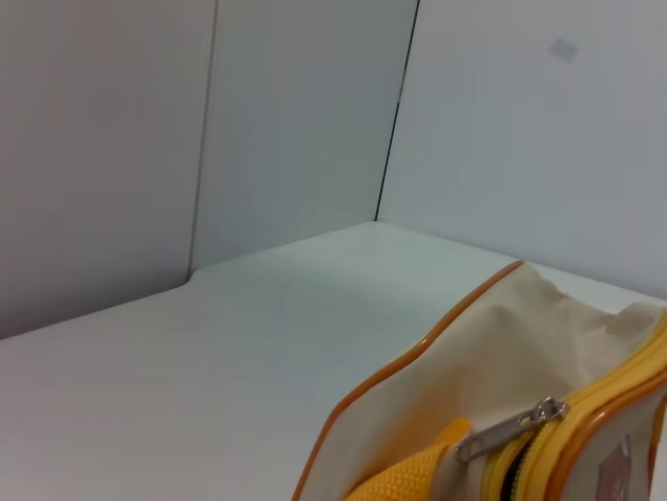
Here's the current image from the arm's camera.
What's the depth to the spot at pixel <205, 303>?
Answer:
528 millimetres
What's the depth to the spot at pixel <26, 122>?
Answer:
406 millimetres
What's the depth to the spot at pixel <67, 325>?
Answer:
450 millimetres
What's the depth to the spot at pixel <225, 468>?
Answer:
329 millimetres
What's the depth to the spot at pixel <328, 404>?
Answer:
406 millimetres
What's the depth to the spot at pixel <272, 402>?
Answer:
398 millimetres
